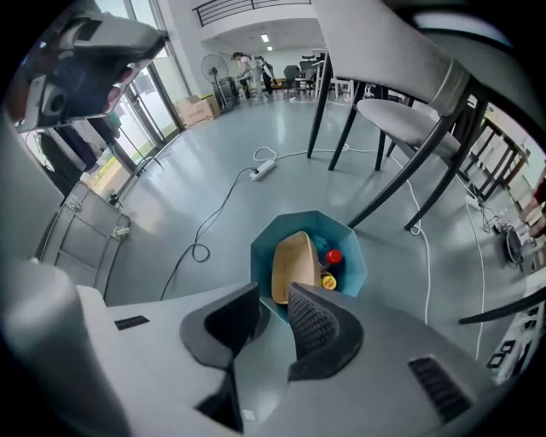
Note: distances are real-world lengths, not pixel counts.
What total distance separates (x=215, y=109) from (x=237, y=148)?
220.1cm

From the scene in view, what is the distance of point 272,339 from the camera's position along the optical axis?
14.35 inches

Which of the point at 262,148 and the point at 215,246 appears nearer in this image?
the point at 215,246

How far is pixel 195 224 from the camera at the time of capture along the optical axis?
26.59 inches

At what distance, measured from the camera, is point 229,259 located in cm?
54.0

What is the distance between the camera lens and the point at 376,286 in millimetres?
385

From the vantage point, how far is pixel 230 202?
71.8cm

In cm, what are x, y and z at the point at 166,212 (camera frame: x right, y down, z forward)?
(-80.1, -6.0, 79.1)

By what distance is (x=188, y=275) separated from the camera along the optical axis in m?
0.521

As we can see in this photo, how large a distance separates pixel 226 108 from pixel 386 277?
13.703 ft

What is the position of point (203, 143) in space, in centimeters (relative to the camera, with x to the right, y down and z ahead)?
(-91.3, -98.0, 138.6)

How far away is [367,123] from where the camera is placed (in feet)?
3.674

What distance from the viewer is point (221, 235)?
0.610 m

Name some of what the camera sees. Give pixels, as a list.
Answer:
- container (292, 261)
- bin (351, 250)

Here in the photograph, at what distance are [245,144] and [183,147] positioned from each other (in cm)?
119.8

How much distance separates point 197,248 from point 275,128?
137.8 centimetres

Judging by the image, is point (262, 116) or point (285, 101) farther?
point (285, 101)

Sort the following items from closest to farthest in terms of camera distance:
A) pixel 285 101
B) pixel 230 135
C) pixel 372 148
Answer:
pixel 372 148 → pixel 230 135 → pixel 285 101
